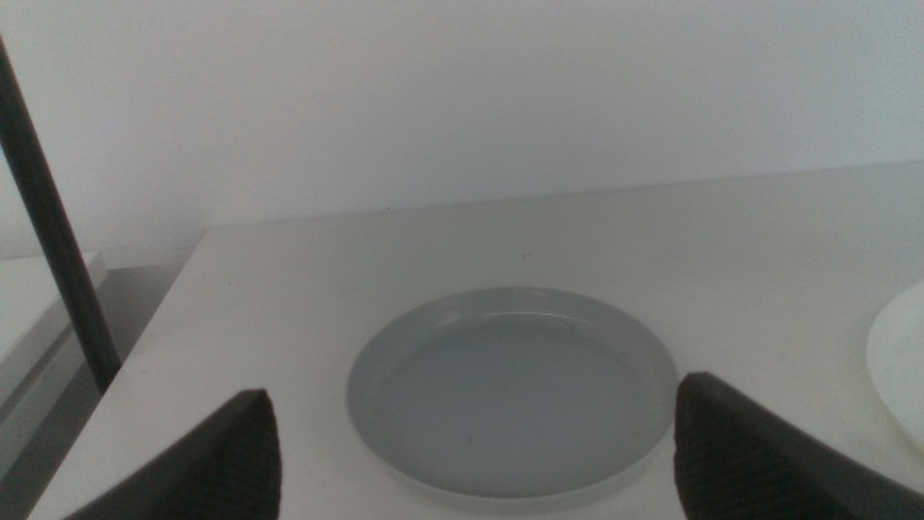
Q: how far left-right is the dark upright pole relative to the hand
A: 24.9 cm to the left
Q: The grey-blue bowl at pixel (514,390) closer than 10 cm to the fingertips? Write 1 for yes and 0 for no.
A: 0
Q: How far must the jaws travel forward to reach the level of the dark upright pole?
A: About 27.9 cm
